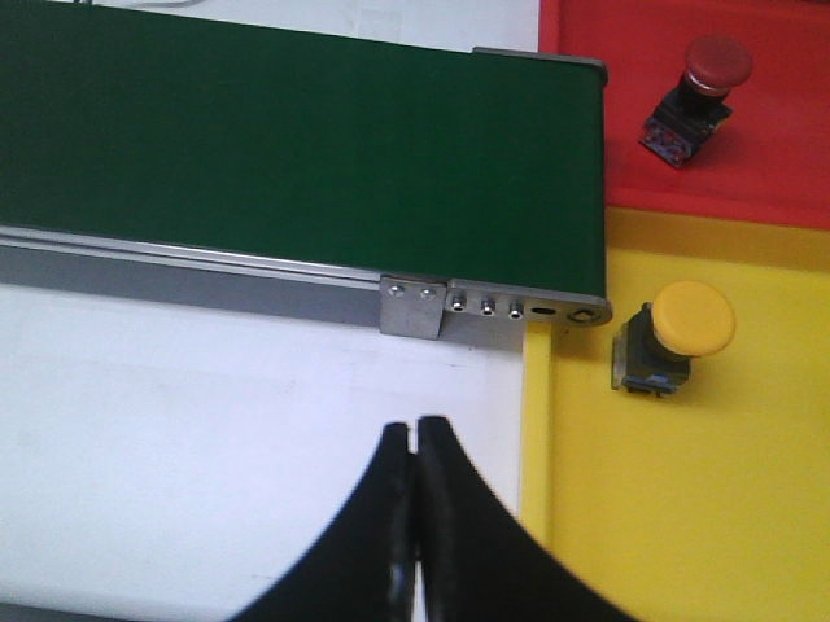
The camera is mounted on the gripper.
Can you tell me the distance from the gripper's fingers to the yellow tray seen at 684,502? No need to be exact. Approximately 27 centimeters.
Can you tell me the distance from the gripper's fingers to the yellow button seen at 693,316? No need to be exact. Approximately 22 centimeters.
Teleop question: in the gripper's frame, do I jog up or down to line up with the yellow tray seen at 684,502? Down.
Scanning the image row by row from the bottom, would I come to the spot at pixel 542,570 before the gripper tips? Yes.
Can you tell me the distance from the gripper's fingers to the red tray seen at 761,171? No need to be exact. Approximately 40 centimeters.
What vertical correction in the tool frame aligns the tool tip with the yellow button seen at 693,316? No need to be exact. Down by 4 centimeters.
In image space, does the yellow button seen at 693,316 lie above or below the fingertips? Above.
